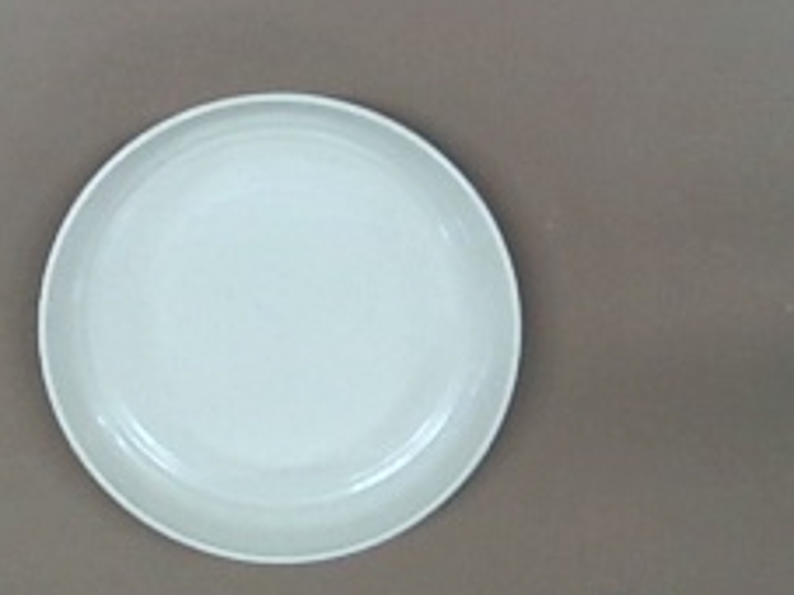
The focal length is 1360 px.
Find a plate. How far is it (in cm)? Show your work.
Pixel: (281, 292)
Edge pixels: (40, 329), (519, 329)
Apparent size = 519 − 40 = 479 px
Real size ≈ 19.8 cm
Depth = focal length × real size / apparent size = 1360 × 19.8 / 479 = 56.2 cm
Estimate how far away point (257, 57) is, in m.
0.56
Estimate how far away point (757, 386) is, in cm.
57.5
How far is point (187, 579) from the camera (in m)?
0.59
